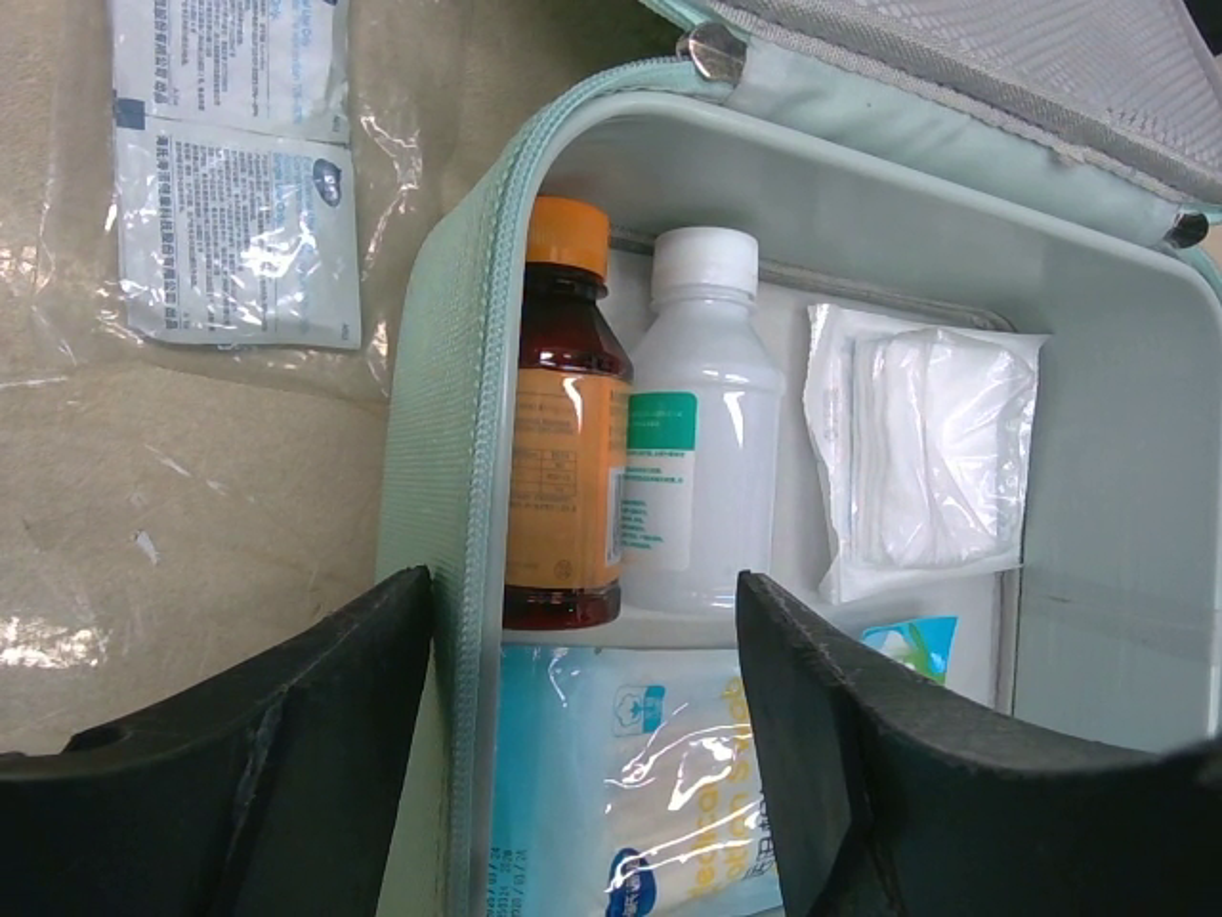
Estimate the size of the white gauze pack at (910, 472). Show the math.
Physical size ≈ 9.1 cm
Opposite edges: (898, 587), (927, 325)
Apparent size = √((927 − 898)² + (587 − 325)²) = 264 px
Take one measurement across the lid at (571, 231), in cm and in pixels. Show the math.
Physical size ≈ 1.5 cm
Opposite edges: (564, 264), (578, 200)
Apparent size = √((578 − 564)² + (264 − 200)²) = 66 px
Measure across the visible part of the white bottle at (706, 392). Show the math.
Physical size ≈ 9.8 cm
Opposite edges: (691, 610), (718, 229)
Apparent size = √((718 − 691)² + (610 − 229)²) = 382 px
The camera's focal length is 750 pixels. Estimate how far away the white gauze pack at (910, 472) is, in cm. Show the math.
Distance from the camera = focal length × physical size ÷ apparent size = 750 × 9.1 ÷ 264 = 25.9 cm
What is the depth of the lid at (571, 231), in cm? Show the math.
Distance from the camera = focal length × physical size ÷ apparent size = 750 × 1.5 ÷ 66 = 17.0 cm
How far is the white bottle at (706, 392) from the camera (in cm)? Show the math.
Distance from the camera = focal length × physical size ÷ apparent size = 750 × 9.8 ÷ 382 = 19.2 cm
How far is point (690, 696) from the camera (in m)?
0.22
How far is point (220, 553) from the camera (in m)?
0.18
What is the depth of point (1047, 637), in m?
0.29
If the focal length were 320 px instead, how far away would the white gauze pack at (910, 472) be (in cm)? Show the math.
Distance from the camera = focal length × physical size ÷ apparent size = 320 × 9.1 ÷ 264 = 11.0 cm
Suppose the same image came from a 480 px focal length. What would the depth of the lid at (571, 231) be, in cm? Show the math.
Distance from the camera = focal length × physical size ÷ apparent size = 480 × 1.5 ÷ 66 = 10.9 cm
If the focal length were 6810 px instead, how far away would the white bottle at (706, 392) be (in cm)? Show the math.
Distance from the camera = focal length × physical size ÷ apparent size = 6810 × 9.8 ÷ 382 = 174.7 cm
